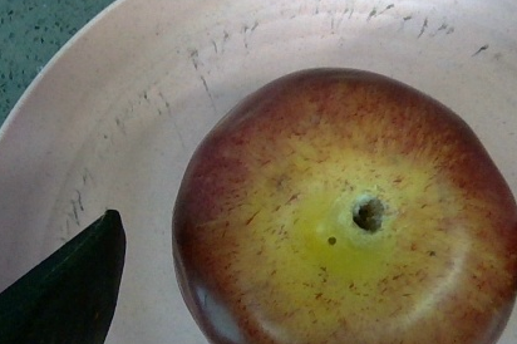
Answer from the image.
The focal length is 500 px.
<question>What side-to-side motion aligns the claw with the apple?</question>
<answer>Right: 0.4 cm</answer>
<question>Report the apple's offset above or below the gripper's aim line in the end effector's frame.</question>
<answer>Up: 1.1 cm</answer>
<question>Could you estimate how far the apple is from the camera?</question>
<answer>8.7 cm</answer>
